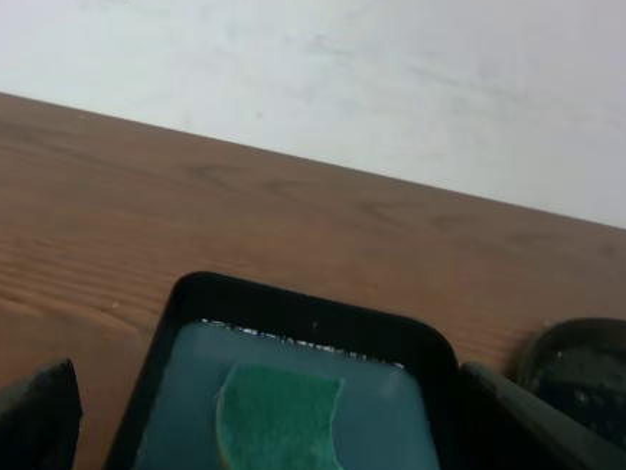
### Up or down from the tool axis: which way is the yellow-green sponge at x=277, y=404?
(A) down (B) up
(A)

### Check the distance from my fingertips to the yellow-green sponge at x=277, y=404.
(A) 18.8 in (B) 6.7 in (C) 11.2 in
(B)

